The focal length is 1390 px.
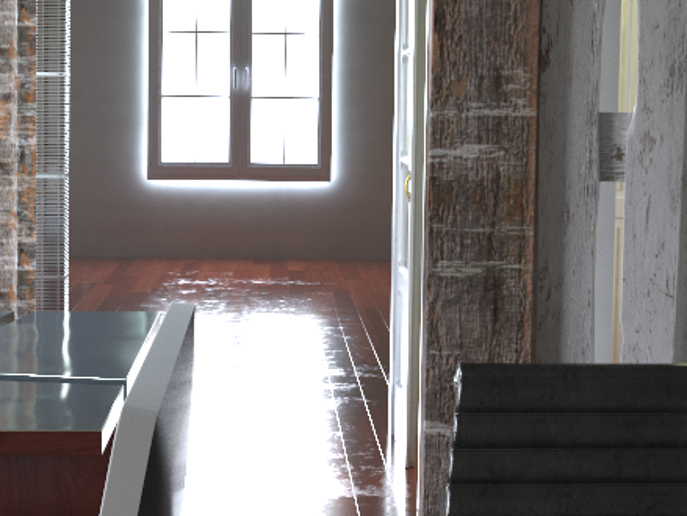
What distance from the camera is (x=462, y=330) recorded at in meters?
2.32

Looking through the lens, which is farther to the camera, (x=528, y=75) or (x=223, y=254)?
(x=223, y=254)

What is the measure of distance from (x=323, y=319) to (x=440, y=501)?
21.3ft

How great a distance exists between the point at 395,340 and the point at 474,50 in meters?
3.61

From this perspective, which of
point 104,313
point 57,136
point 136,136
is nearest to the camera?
point 104,313

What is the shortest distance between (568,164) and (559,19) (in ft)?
0.81

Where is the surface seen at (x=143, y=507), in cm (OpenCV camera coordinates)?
(-12, 15, 87)

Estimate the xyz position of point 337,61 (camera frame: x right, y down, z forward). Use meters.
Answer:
(-0.05, -1.71, 11.96)

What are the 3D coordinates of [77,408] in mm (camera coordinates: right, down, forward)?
(-635, 359, 3345)

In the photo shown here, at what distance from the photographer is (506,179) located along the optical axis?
7.54 feet

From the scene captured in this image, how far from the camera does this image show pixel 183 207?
12.0 meters

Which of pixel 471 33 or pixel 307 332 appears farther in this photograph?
pixel 307 332

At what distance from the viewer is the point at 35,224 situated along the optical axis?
17.9 feet

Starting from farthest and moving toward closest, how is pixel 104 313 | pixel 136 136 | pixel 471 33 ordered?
1. pixel 136 136
2. pixel 104 313
3. pixel 471 33

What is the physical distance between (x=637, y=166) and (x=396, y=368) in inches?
136

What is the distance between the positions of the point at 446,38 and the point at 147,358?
135cm

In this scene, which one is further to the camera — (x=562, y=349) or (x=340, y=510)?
(x=340, y=510)

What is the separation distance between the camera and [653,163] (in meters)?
2.35

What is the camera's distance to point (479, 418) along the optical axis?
6.69 feet

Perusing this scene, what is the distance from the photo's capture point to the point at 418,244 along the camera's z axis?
17.3 ft

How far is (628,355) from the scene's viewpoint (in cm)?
239

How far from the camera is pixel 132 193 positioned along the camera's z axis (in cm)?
1200

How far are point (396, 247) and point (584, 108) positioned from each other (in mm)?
3450
